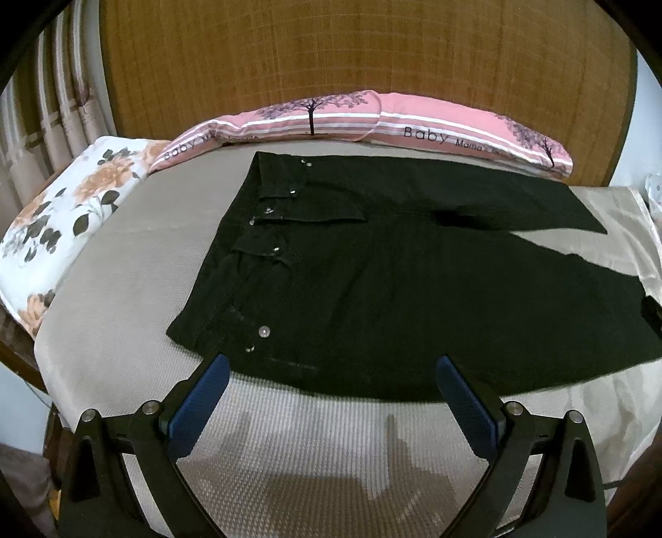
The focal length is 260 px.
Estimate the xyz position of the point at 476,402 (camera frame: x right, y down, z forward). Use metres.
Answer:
(0.050, 0.043, 0.071)

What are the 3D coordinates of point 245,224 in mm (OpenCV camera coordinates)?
(-109, -70, 303)

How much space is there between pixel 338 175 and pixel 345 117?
0.201 meters

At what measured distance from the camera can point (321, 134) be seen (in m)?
0.482

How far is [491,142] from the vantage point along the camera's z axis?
0.418m

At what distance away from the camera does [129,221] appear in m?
0.358

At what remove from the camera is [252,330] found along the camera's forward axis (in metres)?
0.208

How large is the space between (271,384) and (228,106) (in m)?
0.780

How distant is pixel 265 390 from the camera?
18.6 cm

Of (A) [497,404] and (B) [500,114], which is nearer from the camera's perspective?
(A) [497,404]

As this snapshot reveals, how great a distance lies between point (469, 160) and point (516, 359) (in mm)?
450

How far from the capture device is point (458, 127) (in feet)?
1.375

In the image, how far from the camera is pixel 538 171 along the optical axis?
437 mm

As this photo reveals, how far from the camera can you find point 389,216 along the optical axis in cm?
29.4

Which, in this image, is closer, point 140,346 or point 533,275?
point 140,346

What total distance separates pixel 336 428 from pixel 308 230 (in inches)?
8.16

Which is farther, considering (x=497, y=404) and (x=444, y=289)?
(x=444, y=289)
